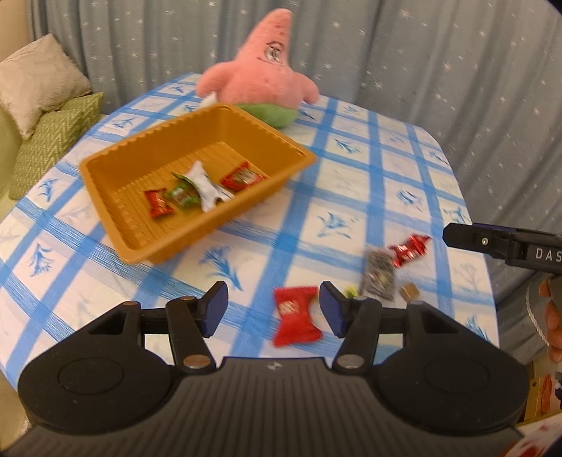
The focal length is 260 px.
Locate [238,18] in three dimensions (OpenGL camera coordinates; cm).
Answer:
(-10.6, 61.1, -60.3)

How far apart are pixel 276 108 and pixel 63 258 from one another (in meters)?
0.419

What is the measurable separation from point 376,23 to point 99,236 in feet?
2.647

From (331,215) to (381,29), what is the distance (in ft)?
2.008

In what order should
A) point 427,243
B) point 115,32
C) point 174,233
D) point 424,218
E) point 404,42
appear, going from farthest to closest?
point 115,32 → point 404,42 → point 424,218 → point 427,243 → point 174,233

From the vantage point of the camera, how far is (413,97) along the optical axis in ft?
2.151

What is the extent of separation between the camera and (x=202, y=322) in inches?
3.50

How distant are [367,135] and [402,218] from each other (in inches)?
10.29

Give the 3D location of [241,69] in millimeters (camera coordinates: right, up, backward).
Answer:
(-57, 268, -401)

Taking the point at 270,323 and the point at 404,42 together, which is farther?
the point at 404,42

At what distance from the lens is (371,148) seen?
520 mm

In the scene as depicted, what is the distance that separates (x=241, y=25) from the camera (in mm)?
618

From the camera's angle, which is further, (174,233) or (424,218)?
(424,218)

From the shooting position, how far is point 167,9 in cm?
60.3

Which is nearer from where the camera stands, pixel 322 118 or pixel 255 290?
pixel 255 290

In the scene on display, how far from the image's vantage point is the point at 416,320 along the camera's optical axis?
7.5 centimetres

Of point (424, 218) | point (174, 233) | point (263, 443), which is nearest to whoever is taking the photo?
point (263, 443)

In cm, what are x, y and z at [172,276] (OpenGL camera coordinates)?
(-11.4, -6.1, -27.6)

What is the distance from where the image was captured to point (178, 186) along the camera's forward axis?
13.62 inches

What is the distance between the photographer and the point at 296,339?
23.4 cm

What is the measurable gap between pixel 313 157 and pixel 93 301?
333 mm

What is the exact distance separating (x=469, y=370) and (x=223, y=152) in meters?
0.442

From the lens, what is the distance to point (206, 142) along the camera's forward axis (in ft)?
1.417
